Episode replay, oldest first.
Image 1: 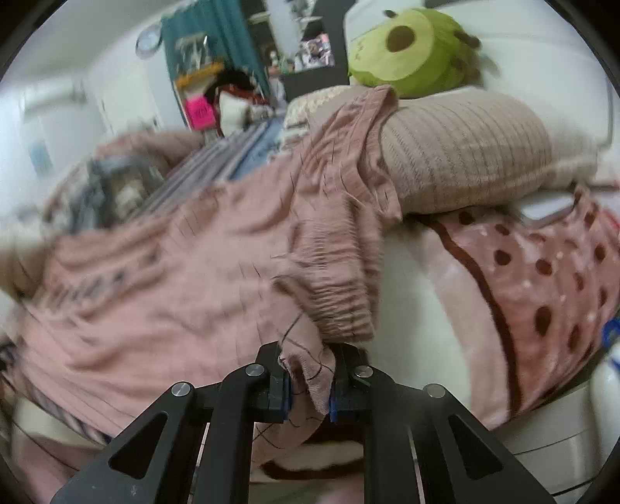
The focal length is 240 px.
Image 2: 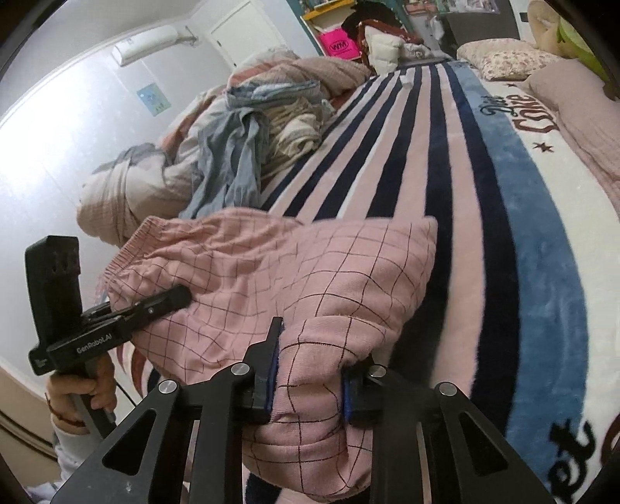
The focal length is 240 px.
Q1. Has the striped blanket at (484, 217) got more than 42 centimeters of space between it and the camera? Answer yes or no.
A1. No.

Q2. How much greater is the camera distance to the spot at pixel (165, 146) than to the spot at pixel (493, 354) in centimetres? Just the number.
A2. 50.4

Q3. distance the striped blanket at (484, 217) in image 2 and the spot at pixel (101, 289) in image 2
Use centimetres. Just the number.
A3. 38.7

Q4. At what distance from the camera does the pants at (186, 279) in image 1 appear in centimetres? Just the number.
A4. 21.1

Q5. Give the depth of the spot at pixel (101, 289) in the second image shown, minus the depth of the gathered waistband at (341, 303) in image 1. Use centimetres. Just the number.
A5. 8.4

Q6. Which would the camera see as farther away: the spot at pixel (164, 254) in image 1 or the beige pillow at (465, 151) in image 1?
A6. spot at pixel (164, 254) in image 1

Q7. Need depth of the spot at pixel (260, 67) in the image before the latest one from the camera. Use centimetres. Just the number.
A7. 204.5

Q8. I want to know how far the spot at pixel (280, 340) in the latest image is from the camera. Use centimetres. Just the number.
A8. 9.4

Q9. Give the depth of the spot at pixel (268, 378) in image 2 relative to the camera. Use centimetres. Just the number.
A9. 7.8

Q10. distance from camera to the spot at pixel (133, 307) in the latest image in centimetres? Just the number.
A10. 14.7

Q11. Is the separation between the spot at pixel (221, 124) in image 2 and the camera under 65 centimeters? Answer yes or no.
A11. Yes.

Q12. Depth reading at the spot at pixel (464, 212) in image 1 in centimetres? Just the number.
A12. 18.3

